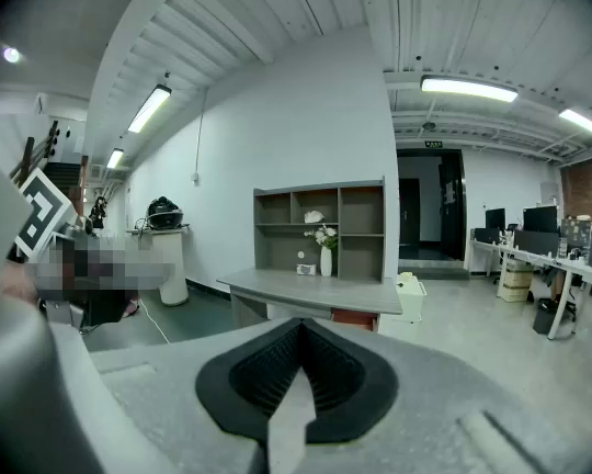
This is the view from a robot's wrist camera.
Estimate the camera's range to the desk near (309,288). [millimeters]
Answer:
I'd say 839 mm.
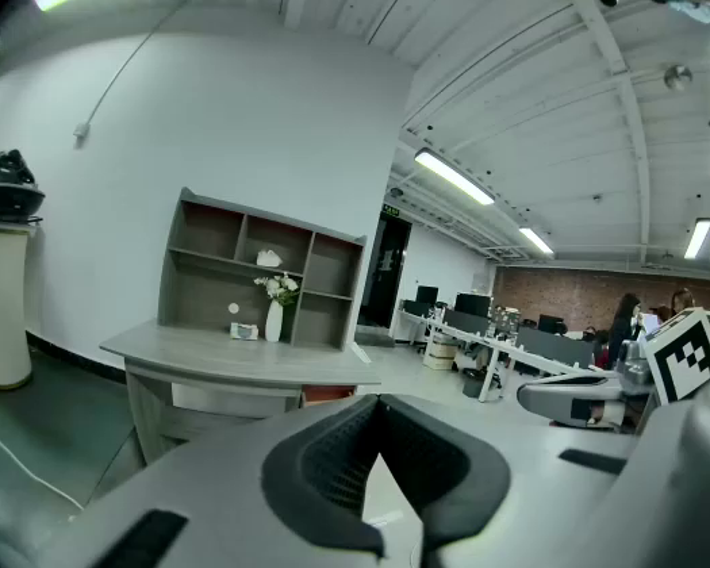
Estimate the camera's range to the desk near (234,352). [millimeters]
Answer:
I'd say 701 mm.
